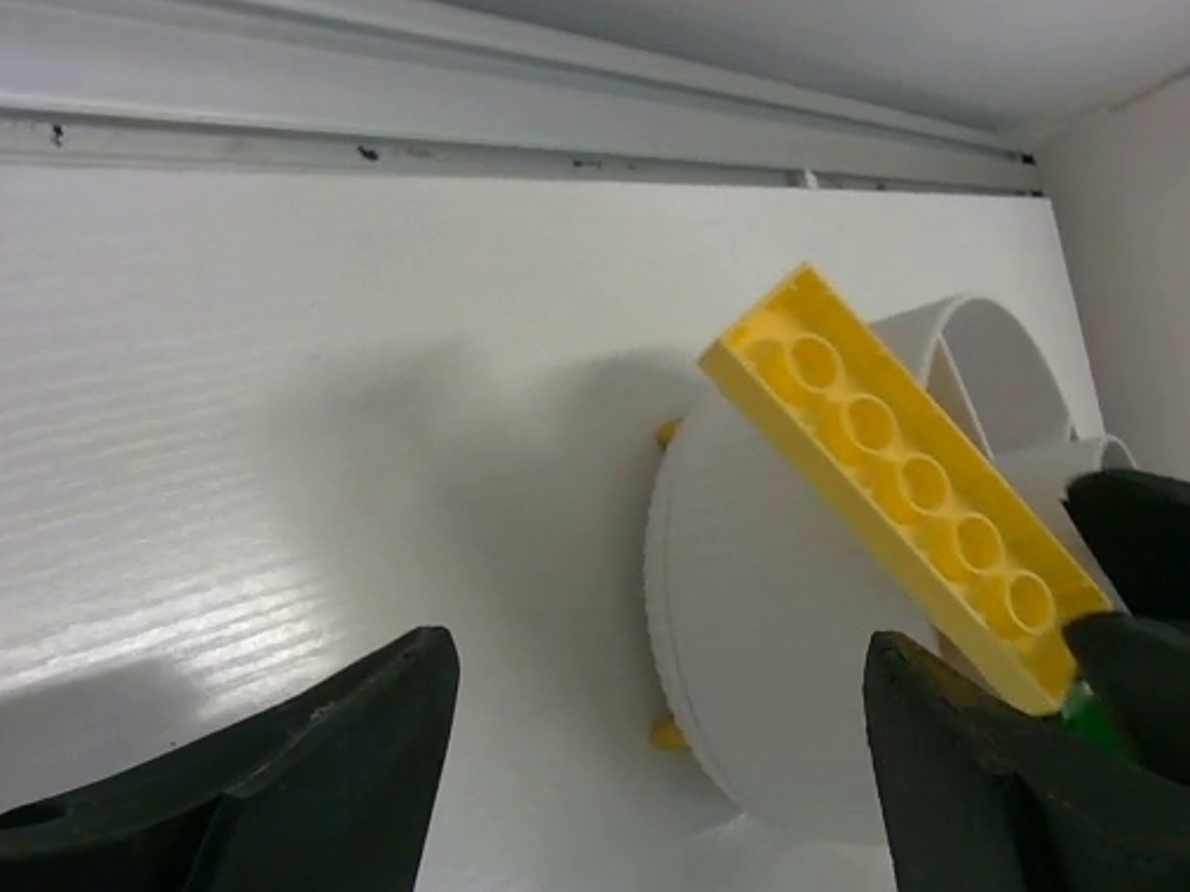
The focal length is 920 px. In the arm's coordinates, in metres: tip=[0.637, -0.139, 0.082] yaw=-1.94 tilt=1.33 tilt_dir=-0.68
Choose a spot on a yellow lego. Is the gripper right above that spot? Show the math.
Yellow lego: at (803, 365)
Spot straight below the gripper: (391, 690)
Error right in the image ~ 0.025 m
Error up in the image ~ 0.057 m
Image right, in the arm's axes = (cos(yaw), sin(yaw)) = (cos(-1.94), sin(-1.94)) = (-0.361, -0.933)
Image up, in the arm's axes = (-sin(yaw), cos(yaw)) = (0.933, -0.361)
Move = error right * image right + error up * image up = 0.025 * (-0.361, -0.933) + 0.057 * (0.933, -0.361) = (0.044, -0.044) m
Target = tip + move = (0.637, -0.139) + (0.044, -0.044) = (0.681, -0.183) m
Distance to move = sqrt(0.044**2 + (-0.044)**2) = 0.062 m
Lined up (within 0.02 m)? 0.062 >= 0.02, so no
